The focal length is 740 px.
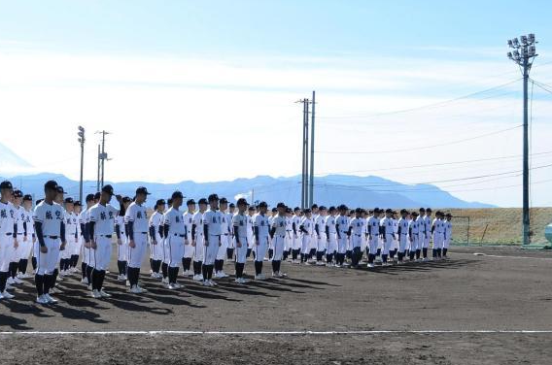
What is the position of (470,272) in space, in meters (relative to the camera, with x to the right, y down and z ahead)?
(6.74, 3.10, 26.21)

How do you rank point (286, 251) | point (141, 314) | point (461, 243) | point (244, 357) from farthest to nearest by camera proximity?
point (461, 243)
point (286, 251)
point (141, 314)
point (244, 357)

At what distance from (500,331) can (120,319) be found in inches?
249

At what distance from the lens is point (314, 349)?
34.0 feet

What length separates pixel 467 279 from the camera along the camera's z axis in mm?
23287

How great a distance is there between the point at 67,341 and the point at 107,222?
5.46 metres

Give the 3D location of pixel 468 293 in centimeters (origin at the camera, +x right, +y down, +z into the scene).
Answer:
(478, 275, 1882)

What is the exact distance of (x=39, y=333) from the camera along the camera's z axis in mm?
11039

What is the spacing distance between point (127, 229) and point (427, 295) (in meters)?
7.32

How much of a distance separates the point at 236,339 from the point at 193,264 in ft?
36.1

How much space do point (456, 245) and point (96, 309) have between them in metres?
41.8

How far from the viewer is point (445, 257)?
116ft

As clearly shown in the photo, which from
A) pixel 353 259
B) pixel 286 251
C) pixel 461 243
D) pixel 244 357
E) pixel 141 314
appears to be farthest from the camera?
pixel 461 243

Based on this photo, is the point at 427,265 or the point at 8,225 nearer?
the point at 8,225

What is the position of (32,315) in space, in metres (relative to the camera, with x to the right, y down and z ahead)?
(-4.25, 2.33, 12.96)

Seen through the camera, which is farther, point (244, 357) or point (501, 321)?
point (501, 321)

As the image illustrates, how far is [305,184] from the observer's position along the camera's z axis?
56616 mm

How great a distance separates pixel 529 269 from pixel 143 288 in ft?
52.1

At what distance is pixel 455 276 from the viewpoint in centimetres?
2438

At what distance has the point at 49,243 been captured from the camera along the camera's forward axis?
1460cm

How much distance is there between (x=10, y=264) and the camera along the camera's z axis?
1664cm

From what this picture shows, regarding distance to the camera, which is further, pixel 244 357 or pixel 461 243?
pixel 461 243

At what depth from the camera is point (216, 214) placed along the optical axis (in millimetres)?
19439
